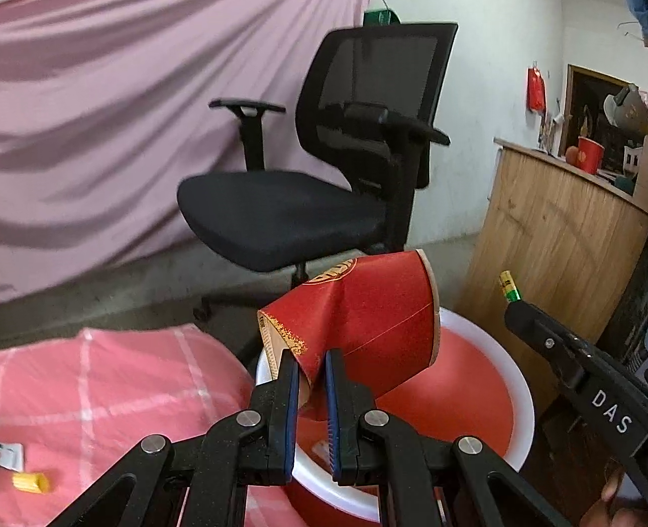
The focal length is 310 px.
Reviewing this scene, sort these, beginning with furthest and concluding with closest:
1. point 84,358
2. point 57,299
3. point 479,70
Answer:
point 479,70
point 57,299
point 84,358

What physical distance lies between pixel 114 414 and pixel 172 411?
0.048m

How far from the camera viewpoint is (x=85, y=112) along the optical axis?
1.871 ft

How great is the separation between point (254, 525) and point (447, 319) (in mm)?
312

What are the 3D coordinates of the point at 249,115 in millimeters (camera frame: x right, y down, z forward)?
(-201, -412, 769)

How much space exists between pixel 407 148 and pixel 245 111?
53.5 centimetres

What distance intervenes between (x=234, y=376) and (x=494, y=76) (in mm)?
2180

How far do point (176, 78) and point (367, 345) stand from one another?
2.992 ft

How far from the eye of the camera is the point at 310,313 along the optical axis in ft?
0.375

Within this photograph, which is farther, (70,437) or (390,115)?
(390,115)

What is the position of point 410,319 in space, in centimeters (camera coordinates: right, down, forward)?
(3.8, 2.4, 13.0)

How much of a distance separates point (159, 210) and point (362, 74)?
684 mm

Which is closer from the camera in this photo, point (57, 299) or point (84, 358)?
point (84, 358)

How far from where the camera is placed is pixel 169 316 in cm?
97.0

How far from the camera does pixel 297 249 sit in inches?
17.54

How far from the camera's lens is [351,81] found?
0.718m

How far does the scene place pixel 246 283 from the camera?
1.190 meters

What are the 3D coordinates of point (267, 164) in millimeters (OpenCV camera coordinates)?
(-179, -325, 957)

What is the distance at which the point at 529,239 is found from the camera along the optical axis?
1.870 ft

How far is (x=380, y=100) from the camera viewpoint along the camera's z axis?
0.658 m

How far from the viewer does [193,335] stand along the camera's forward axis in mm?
302

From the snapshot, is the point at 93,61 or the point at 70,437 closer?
the point at 70,437

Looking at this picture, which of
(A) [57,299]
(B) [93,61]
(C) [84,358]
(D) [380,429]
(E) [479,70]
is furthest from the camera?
(E) [479,70]
